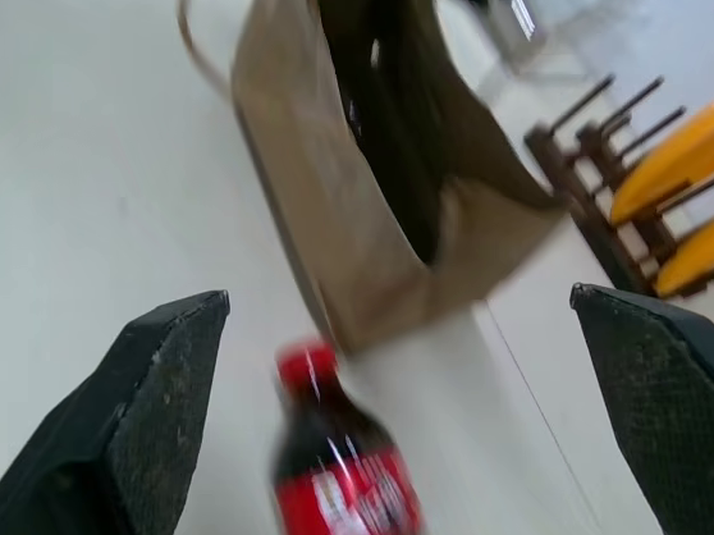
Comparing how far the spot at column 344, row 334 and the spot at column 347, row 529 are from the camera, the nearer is the spot at column 347, row 529.
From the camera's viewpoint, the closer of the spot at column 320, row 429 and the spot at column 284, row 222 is the spot at column 320, row 429.
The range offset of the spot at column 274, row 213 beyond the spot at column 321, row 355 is 3 inches.
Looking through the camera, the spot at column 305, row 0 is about 9 inches away.
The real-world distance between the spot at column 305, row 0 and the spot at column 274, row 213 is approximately 5 inches.
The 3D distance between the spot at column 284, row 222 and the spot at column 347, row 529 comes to 7 inches.
